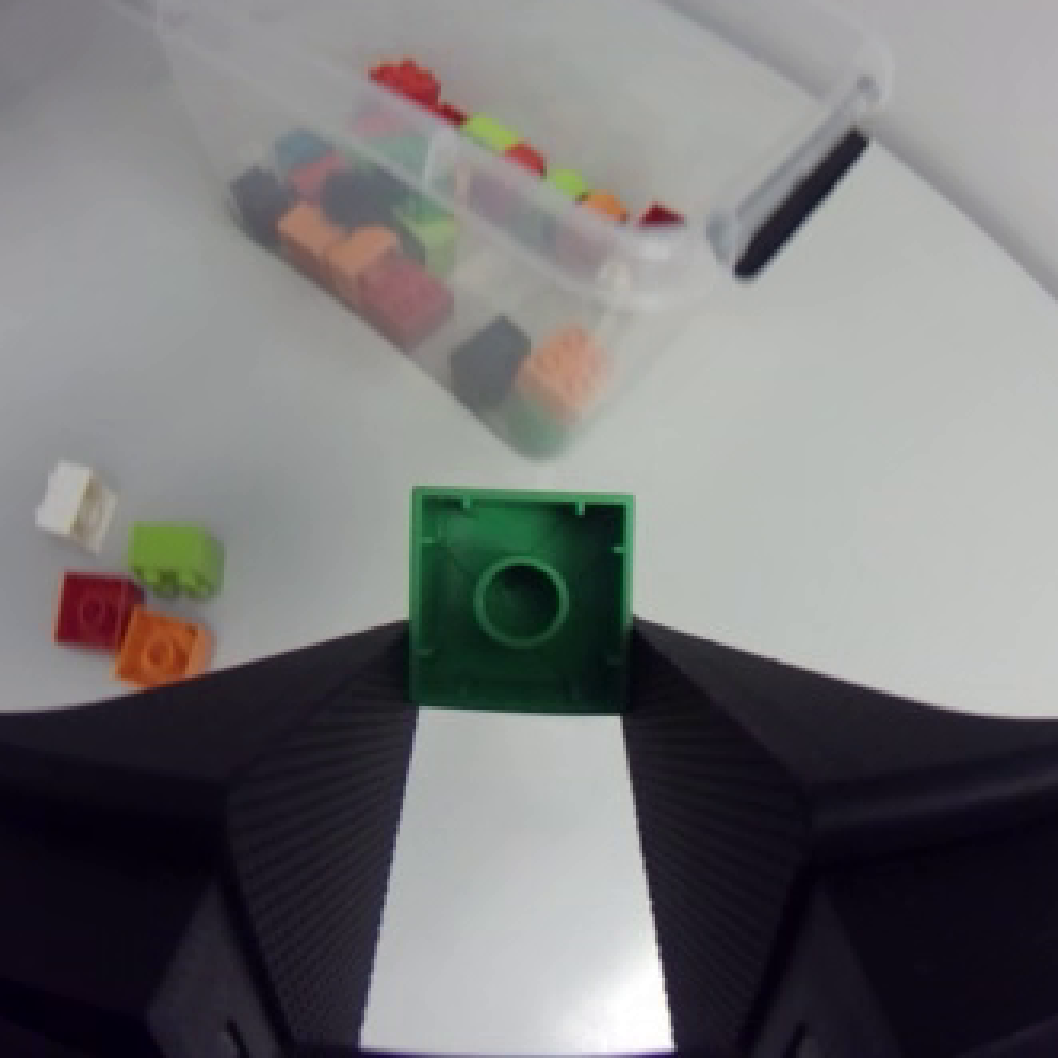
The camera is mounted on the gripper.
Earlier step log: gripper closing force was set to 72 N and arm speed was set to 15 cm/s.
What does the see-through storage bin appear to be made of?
It appears to be made of clear plastic.
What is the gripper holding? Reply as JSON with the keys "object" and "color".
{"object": "toy building brick", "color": "green"}
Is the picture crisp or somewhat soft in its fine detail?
The picture is somewhat soft and blurry in its fine detail.
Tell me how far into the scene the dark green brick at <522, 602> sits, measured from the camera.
The camera is 10.0 cm from the dark green brick at <522, 602>.
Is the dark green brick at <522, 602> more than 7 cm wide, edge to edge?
Nope.
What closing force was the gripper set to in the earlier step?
The gripper closing force was set to 72 N.
